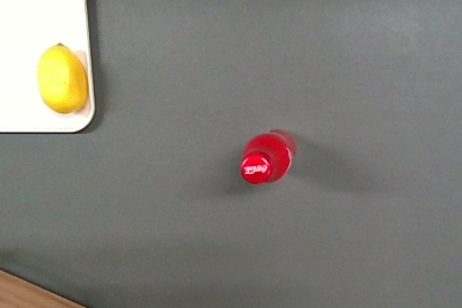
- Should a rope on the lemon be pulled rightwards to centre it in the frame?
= yes
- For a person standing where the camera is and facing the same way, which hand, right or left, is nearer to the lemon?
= left
